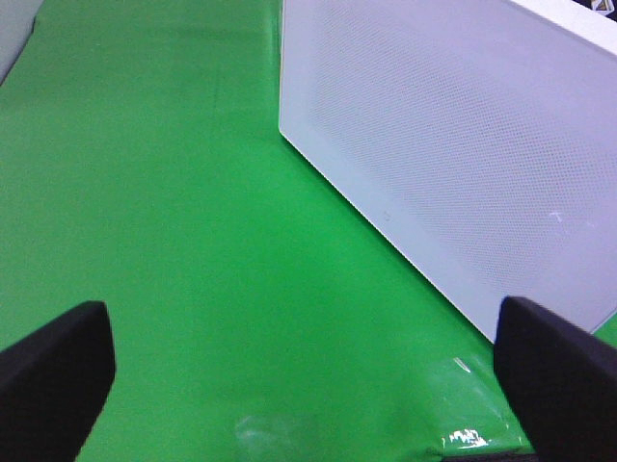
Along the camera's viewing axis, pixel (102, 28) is 0.713 meters out.
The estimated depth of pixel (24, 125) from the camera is 0.561 meters.
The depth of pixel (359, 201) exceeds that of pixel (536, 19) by 0.223 meters.
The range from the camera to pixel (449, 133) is 0.340 meters.
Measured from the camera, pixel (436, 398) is 0.374 meters away.
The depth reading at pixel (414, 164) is 0.385 meters.
